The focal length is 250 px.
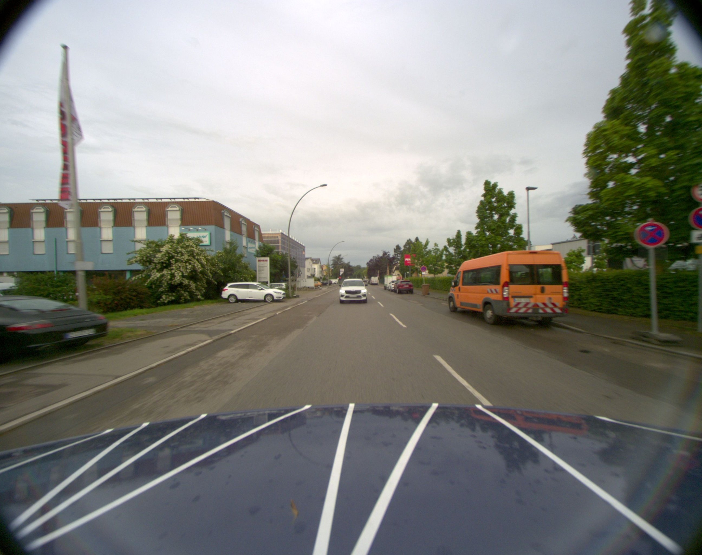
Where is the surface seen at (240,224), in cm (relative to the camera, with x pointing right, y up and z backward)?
(-1557, 771, -3423)

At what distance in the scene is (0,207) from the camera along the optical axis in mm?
28102

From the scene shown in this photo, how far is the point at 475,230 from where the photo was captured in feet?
62.4

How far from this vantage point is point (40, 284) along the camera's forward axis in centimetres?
2107

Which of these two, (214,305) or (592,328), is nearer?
(592,328)

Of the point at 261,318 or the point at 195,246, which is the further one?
the point at 195,246

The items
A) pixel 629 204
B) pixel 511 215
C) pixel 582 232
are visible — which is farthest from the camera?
pixel 511 215

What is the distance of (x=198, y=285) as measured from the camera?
712 inches

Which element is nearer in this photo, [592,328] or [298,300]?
[592,328]

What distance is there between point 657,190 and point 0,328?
15637 millimetres

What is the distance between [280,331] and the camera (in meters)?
8.32

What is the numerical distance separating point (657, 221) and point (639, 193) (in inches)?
62.8

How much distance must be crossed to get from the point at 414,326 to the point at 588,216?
743 cm

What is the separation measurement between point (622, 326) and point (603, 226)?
3.39 meters

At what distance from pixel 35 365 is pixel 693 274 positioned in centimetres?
1677

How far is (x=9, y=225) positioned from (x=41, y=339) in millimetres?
40655

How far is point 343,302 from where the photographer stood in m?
16.7

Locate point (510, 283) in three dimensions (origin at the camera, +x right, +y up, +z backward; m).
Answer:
(5.05, -0.10, -7.87)

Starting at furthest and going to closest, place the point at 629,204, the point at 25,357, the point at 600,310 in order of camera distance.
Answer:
the point at 600,310 → the point at 629,204 → the point at 25,357

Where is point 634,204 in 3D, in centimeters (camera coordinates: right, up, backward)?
(1028, 276, -898)

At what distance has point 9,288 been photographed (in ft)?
77.5

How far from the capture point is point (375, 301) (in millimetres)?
18811

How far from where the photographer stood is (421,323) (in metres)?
9.54
